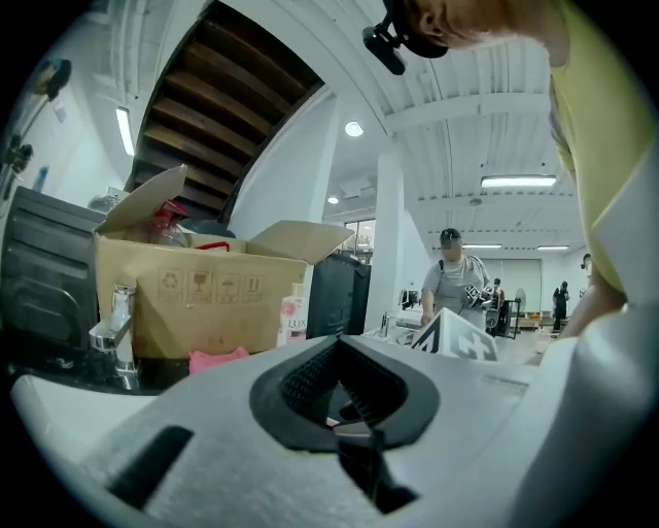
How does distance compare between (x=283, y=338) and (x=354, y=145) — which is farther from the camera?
(x=354, y=145)

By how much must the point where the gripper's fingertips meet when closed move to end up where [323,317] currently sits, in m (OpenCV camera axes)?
(-0.071, 0.323, 0.906)

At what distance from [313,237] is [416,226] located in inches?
140.05

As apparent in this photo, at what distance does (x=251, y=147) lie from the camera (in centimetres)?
130.0

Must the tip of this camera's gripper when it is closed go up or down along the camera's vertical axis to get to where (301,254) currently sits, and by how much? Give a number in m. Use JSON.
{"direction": "up", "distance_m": 0.079}

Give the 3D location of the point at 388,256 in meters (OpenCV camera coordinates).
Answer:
(0.504, -0.048, 1.369)

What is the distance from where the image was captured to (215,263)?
0.919 feet

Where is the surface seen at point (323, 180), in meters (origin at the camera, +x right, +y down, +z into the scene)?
(-0.057, -0.489, 0.883)

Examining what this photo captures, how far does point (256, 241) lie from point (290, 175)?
618mm

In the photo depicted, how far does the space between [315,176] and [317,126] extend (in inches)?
23.84

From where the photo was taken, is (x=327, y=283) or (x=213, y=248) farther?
(x=327, y=283)

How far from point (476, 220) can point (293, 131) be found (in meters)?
4.20

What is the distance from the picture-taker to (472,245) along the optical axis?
3.59 metres

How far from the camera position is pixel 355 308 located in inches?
59.21

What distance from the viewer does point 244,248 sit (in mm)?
799

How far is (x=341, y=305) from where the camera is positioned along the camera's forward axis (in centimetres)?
115.7

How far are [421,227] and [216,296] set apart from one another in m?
4.29

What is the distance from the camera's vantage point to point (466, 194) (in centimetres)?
220.4

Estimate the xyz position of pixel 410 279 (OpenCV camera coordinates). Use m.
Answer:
(2.858, 0.686, 5.411)

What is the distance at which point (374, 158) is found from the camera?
2.91 meters

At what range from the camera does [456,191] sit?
2.23 metres

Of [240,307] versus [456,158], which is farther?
[456,158]

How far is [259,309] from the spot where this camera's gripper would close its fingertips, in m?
0.33

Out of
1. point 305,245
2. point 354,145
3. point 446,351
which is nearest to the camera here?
point 446,351

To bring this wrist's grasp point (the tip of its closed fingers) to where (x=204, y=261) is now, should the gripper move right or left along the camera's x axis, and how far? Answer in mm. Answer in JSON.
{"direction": "left", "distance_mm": 269}

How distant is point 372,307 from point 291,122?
219.8 centimetres

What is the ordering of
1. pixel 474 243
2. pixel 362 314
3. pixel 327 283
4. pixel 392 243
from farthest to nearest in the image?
pixel 474 243
pixel 362 314
pixel 392 243
pixel 327 283
